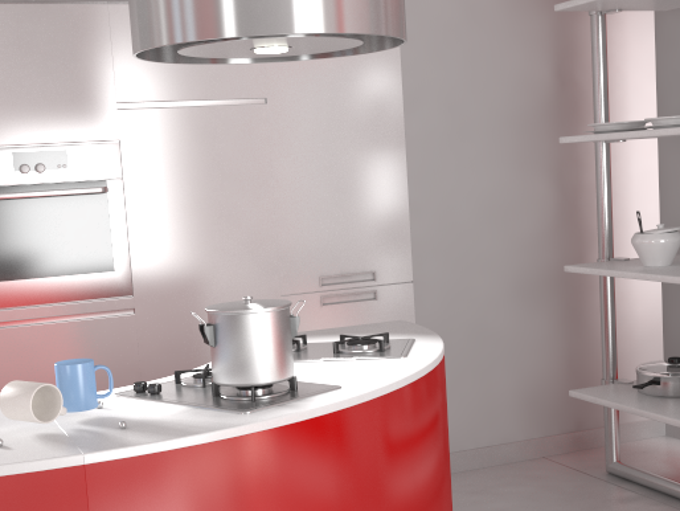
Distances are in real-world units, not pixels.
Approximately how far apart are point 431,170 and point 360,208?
369mm

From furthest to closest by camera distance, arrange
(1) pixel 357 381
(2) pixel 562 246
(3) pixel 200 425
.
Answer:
(2) pixel 562 246 > (1) pixel 357 381 > (3) pixel 200 425

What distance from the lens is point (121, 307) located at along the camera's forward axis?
15.0ft

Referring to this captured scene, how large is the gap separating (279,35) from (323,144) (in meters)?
2.17

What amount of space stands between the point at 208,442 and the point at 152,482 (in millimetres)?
130

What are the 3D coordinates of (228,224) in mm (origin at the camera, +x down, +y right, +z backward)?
(-122, -444, -4708)

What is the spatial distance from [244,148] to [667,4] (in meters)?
1.75

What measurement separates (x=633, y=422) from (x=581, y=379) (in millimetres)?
359

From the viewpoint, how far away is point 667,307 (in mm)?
5011

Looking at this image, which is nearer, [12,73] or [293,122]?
[12,73]

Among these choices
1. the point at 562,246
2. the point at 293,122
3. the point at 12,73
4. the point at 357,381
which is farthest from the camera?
the point at 562,246

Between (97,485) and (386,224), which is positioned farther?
(386,224)

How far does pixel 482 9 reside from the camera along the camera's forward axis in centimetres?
509

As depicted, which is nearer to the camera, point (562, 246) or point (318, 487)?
point (318, 487)

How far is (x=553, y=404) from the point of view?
5.32 meters

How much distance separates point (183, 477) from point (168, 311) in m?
2.45

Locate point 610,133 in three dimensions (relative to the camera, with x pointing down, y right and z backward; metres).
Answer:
(-0.45, 1.00, -4.32)

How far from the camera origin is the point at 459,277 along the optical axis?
511 centimetres

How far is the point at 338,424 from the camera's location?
2.46m

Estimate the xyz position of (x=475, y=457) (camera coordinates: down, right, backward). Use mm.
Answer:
(897, 603, -5158)

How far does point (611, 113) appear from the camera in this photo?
536 centimetres

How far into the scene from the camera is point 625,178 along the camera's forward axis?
17.7 ft

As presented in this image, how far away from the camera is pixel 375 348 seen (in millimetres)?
3055
